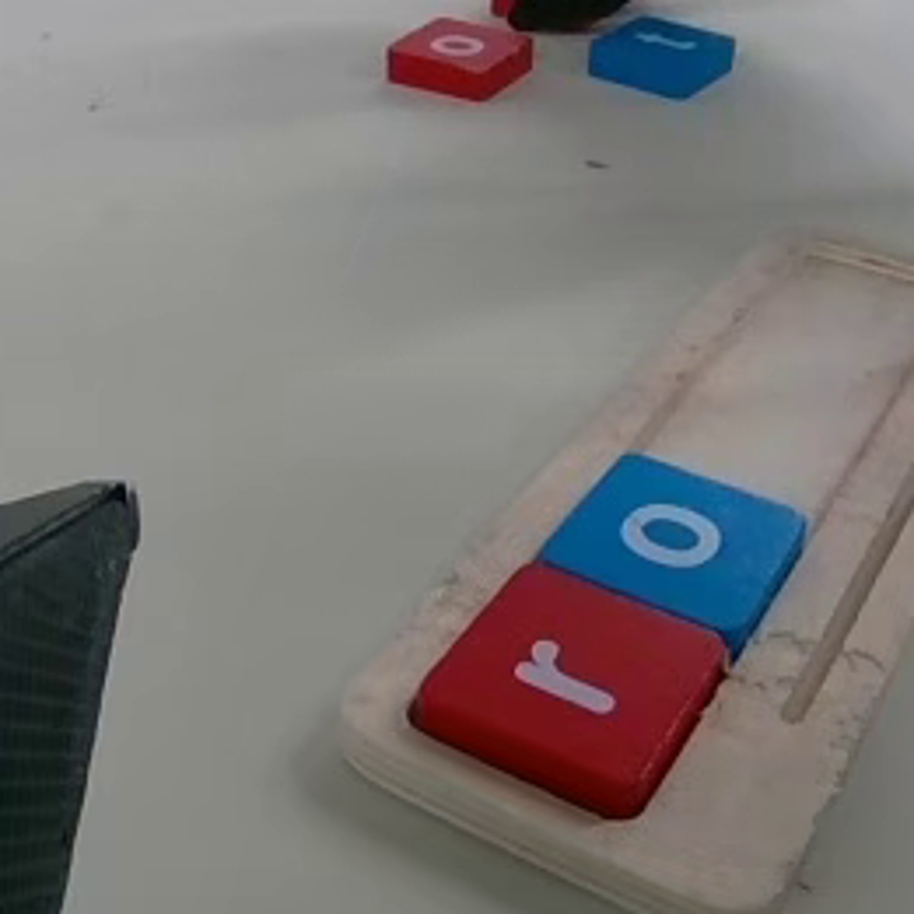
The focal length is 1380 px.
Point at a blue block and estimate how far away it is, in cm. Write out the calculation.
Pixel: (684, 544)
Edges: (587, 498), (780, 589)
Span in pixels = √((780 - 587)² + (589 - 498)²) = 213 px
Physical span ≈ 3.0 cm
Distance from the camera = focal length · physical span / span in pixels = 1380 · 3.0 / 213 = 19.4 cm
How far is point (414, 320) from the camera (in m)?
0.259
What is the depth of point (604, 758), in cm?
15.7
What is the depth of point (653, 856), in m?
0.151
